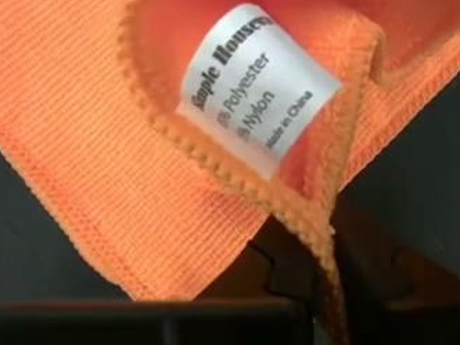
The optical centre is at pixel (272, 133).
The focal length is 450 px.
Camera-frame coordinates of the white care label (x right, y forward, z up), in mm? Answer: (-3, 86, 9)
